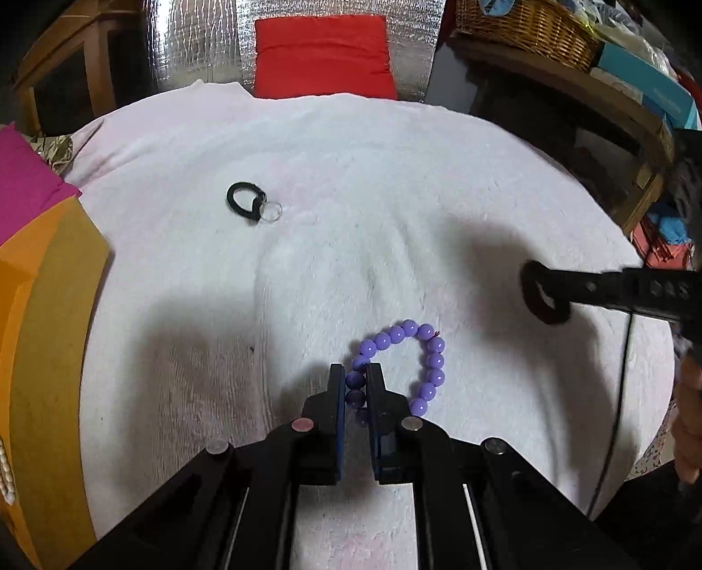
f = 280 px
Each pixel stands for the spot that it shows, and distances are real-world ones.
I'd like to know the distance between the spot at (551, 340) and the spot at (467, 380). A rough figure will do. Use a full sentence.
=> The distance separating the spot at (551, 340) and the spot at (467, 380) is roughly 3in.
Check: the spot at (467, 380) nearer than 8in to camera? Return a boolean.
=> True
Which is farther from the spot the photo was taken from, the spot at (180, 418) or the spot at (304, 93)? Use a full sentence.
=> As for the spot at (180, 418) and the spot at (304, 93), the farther away is the spot at (304, 93).
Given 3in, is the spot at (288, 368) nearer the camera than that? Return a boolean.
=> False
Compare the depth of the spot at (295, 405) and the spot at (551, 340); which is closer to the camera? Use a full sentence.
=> Between the spot at (295, 405) and the spot at (551, 340), the lens is nearest to the spot at (295, 405).
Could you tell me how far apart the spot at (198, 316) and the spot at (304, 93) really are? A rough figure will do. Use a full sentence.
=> The spot at (304, 93) lies at a distance from the spot at (198, 316) of about 27in.
